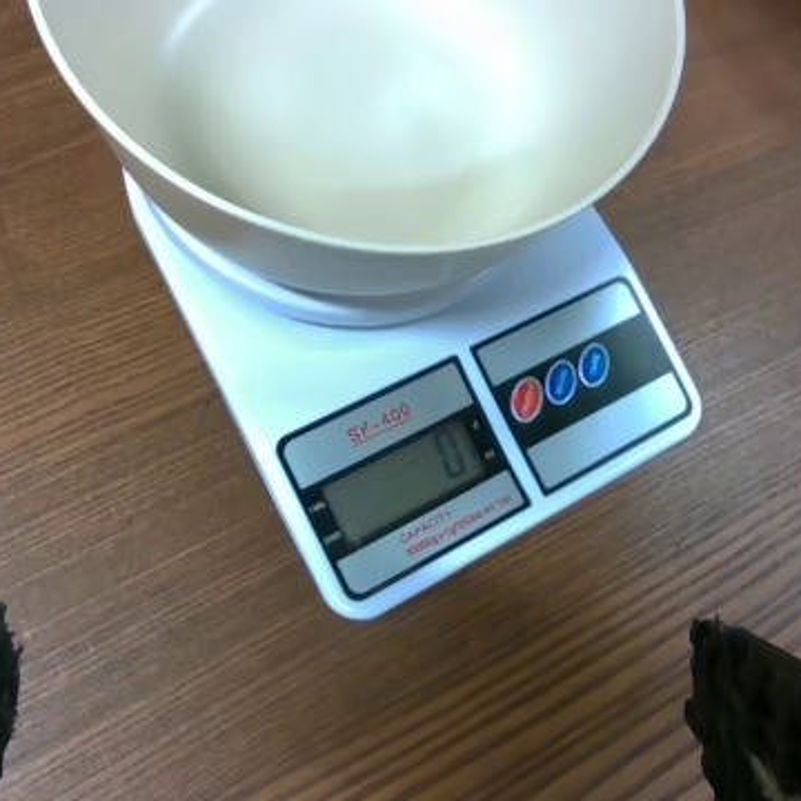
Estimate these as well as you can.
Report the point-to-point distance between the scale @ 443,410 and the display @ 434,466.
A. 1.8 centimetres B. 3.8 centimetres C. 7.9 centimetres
A. 1.8 centimetres
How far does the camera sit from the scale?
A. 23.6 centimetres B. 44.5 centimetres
A. 23.6 centimetres
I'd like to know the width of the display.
2.0 centimetres.
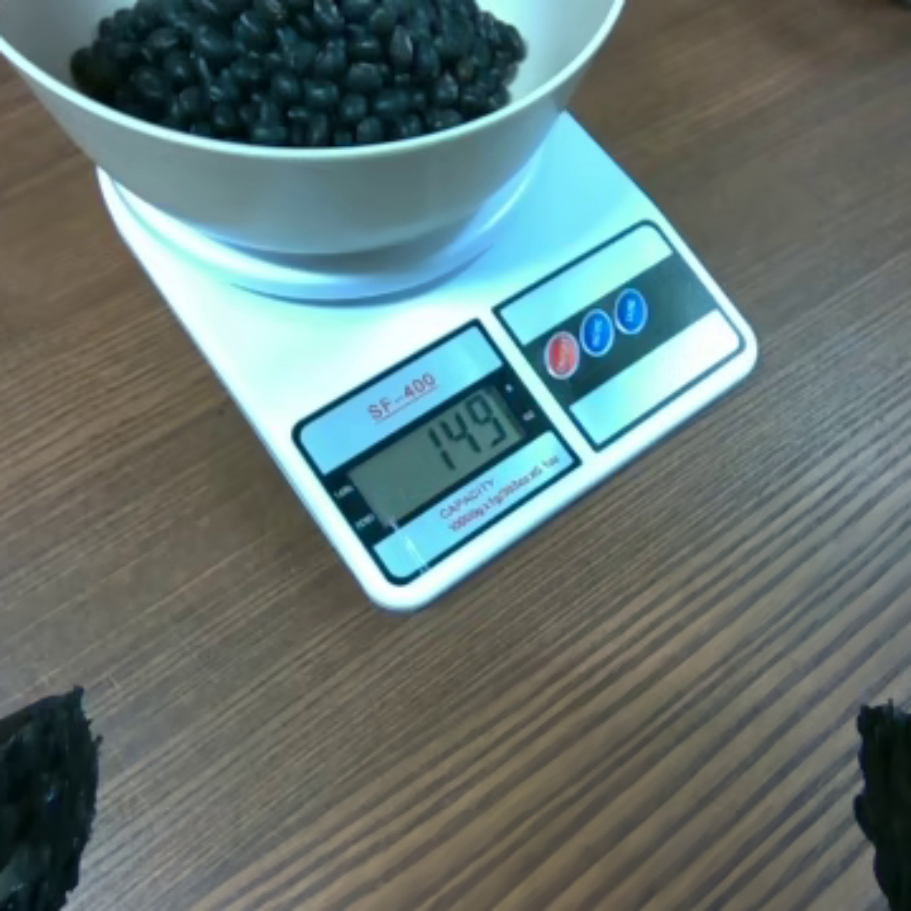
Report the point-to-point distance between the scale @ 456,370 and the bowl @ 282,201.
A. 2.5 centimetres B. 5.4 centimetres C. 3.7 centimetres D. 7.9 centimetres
D. 7.9 centimetres
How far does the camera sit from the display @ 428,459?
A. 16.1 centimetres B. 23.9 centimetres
B. 23.9 centimetres
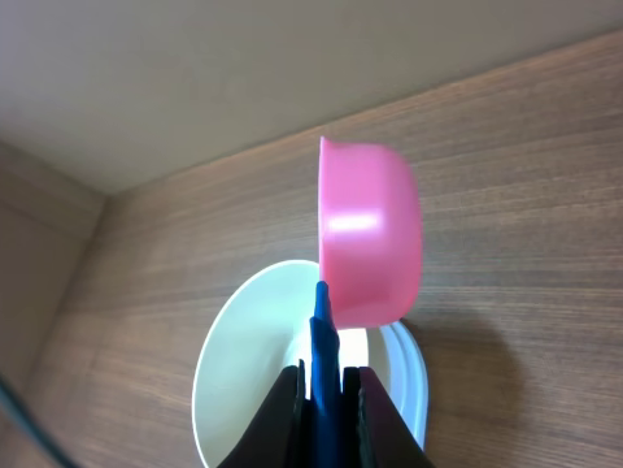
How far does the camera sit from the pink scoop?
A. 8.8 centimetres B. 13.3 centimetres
B. 13.3 centimetres
